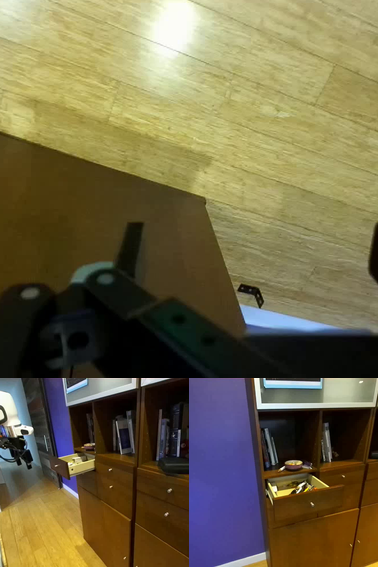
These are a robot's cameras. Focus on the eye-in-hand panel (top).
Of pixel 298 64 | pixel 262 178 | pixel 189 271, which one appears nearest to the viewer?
pixel 189 271

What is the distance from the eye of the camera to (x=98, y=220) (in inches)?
41.16

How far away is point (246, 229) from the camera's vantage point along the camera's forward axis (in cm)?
157.5

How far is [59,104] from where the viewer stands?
1.266 m

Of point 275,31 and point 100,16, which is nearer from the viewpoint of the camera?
point 100,16

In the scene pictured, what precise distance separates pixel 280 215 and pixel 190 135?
1.546 feet

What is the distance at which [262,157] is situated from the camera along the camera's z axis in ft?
4.736

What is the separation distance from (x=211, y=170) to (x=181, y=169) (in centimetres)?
10.1

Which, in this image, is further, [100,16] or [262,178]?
[262,178]

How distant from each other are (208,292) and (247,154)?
0.606 meters

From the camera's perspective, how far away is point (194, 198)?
143.6 centimetres

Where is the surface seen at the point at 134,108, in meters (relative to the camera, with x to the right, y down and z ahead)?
(-0.168, -0.250, 1.303)

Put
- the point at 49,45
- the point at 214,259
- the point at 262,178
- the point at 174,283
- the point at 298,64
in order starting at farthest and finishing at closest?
1. the point at 262,178
2. the point at 298,64
3. the point at 49,45
4. the point at 214,259
5. the point at 174,283

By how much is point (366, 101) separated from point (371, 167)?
0.256 metres

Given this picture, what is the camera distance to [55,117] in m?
1.282

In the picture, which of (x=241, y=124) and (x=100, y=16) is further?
(x=241, y=124)

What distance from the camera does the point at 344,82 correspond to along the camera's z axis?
1.360 m

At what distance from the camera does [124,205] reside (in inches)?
46.48

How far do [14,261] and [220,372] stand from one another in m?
0.794

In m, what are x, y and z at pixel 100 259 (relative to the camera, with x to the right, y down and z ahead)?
(-0.191, 0.153, 0.908)

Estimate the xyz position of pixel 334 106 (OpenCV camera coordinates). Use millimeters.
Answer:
(476, -270, 1393)

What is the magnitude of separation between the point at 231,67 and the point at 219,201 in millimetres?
468

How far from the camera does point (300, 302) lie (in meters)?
1.800
